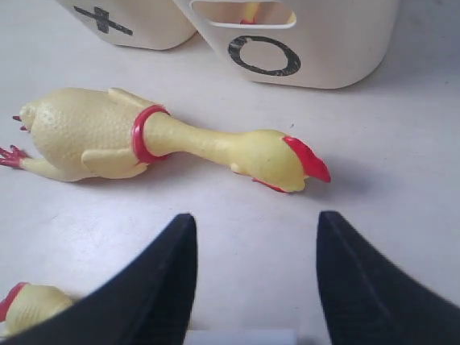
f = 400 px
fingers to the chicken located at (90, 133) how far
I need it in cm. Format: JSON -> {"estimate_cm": 26.4}
